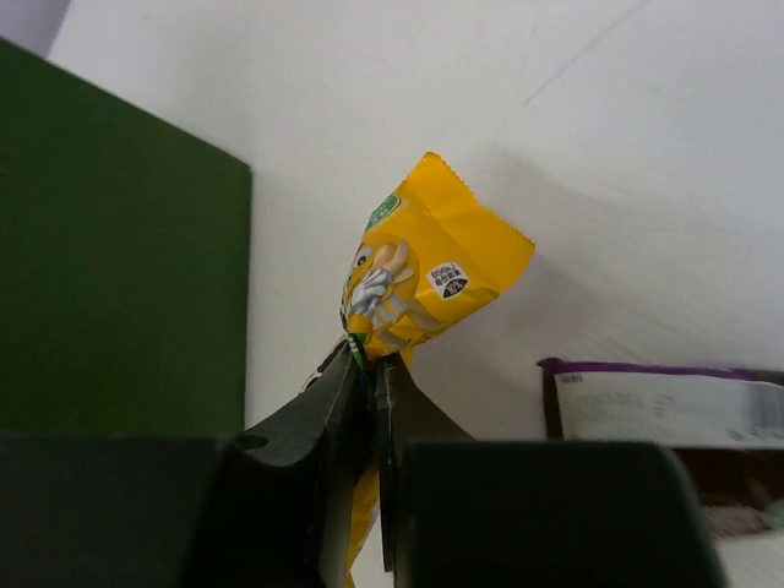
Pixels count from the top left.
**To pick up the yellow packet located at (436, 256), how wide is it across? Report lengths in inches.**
2.1

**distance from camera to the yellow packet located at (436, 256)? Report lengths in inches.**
4.9

